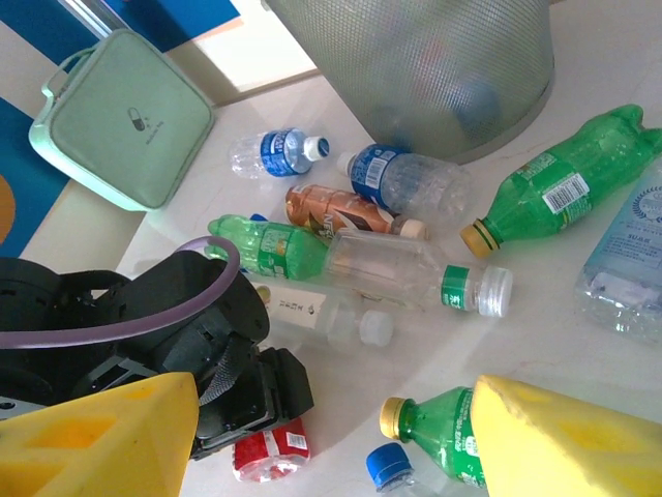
distance camera to the green bottle seen at (440, 430) - 26.8 centimetres.
the spot at pixel (133, 156) depth (from camera) - 69.2 centimetres.
depth to the spot at pixel (328, 436) - 36.7 centimetres.
